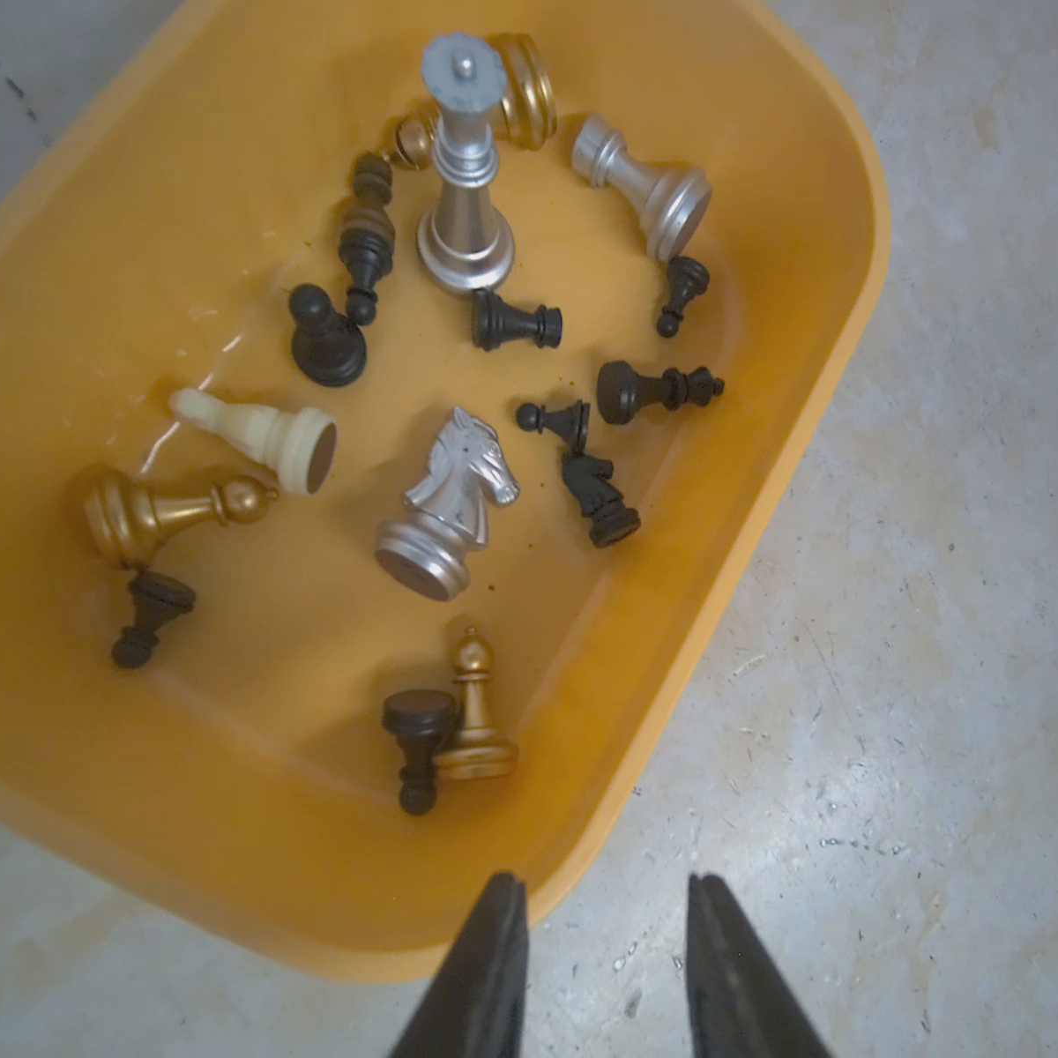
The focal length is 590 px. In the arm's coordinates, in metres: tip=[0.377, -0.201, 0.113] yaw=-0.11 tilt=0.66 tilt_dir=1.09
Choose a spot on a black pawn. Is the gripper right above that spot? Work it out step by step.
Black pawn: pixel (160, 597)
Spot straight below the gripper: (513, 777)
Gap right in the image: about -0.095 m
Gap up in the image: about 0.048 m
Image right, in the arm's axes = (cos(yaw), sin(yaw)) = (cos(-0.11), sin(-0.11)) = (0.994, -0.110)
Image up, in the arm's axes = (-sin(yaw), cos(yaw)) = (0.110, 0.994)
Move = gap right * image right + gap up * image up = -0.095 * (0.994, -0.110) + 0.048 * (0.110, 0.994) = (-0.089, 0.058) m
New position = tip + move = (0.377, -0.201) + (-0.089, 0.058) = (0.288, -0.143) m
Length of the move = sqrt((-0.089)^2 + 0.058^2) = 0.106 m
Lined up (within 0.02 m)? 0.106 >= 0.02, so no
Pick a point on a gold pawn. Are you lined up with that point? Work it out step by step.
Gold pawn: pixel (478, 755)
Spot straight below the gripper: (513, 777)
Gap right in the image: about -0.010 m
Gap up in the image: about 0.007 m
Image right, in the arm's axes = (cos(yaw), sin(yaw)) = (cos(-0.11), sin(-0.11)) = (0.994, -0.110)
Image up, in the arm's axes = (-sin(yaw), cos(yaw)) = (0.110, 0.994)
Move = gap right * image right + gap up * image up = -0.010 * (0.994, -0.110) + 0.007 * (0.110, 0.994) = (-0.009, 0.008) m
New position = tip + move = (0.377, -0.201) + (-0.009, 0.008) = (0.368, -0.193) m
Length of the move = sqrt((-0.009)^2 + 0.008^2) = 0.012 m
Lined up (within 0.02 m)? 0.012 < 0.02, so yes
